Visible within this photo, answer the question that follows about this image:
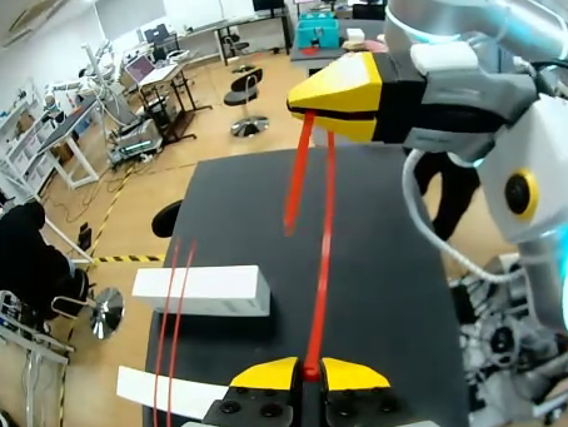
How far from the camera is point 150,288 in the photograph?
0.475m

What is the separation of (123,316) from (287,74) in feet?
10.727

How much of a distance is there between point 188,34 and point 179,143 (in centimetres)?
275.8

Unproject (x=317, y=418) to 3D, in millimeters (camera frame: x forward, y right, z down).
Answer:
(371, 50, 368)

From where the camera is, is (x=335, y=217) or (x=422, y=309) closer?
(x=422, y=309)

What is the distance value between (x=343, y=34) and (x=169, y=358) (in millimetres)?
2346

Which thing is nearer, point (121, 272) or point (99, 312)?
point (99, 312)

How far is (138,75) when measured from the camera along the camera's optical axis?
1.901 metres

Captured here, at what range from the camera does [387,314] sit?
47.4cm

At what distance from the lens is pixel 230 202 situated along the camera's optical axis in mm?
742

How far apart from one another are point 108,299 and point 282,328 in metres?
1.611

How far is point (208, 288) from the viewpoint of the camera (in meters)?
0.457

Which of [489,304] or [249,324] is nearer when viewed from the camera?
[249,324]

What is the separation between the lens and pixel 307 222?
0.652m

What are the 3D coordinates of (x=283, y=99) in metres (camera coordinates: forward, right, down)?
(2.750, -0.033, -1.263)

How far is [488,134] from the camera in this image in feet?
0.395

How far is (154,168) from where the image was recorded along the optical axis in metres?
2.359
